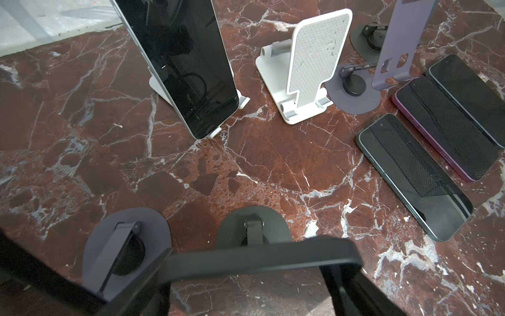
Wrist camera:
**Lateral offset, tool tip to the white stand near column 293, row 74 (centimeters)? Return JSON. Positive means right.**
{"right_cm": 4.7}

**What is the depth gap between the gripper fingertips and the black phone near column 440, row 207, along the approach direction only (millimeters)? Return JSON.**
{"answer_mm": 100}

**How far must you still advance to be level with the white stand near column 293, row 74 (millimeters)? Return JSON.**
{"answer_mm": 142}

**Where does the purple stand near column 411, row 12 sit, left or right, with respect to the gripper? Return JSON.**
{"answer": "right"}

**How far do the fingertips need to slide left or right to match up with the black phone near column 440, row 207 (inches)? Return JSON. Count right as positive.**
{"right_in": 9.0}

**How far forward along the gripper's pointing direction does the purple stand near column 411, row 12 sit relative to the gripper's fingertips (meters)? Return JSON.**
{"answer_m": 0.152}

